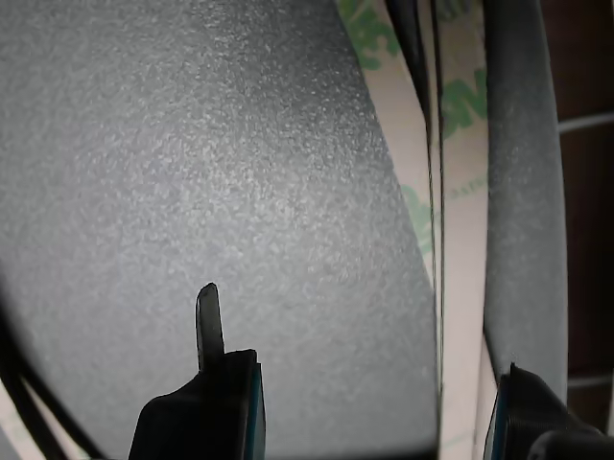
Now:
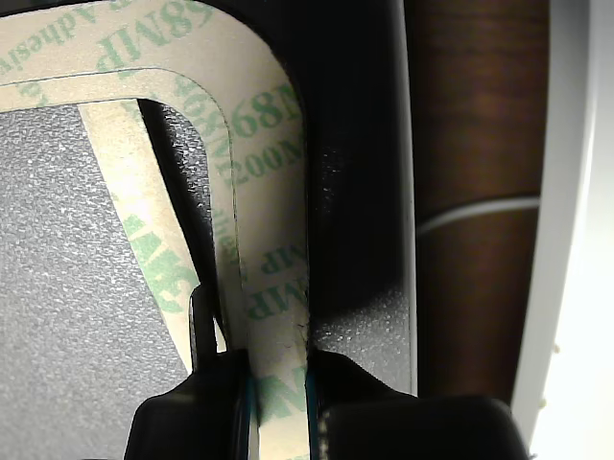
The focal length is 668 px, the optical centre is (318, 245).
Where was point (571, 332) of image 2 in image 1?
out of view
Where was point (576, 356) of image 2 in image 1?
out of view
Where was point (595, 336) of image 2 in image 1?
out of view
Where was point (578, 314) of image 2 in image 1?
out of view
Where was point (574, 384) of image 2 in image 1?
out of view
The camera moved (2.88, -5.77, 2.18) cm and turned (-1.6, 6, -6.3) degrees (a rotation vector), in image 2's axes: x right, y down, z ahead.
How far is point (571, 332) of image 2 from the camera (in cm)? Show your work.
Match in image 1: out of view, so can't triangulate
Depth ≈ 20.3 cm
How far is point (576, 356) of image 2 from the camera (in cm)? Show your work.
Match in image 1: out of view, so can't triangulate
Depth ≈ 21.0 cm
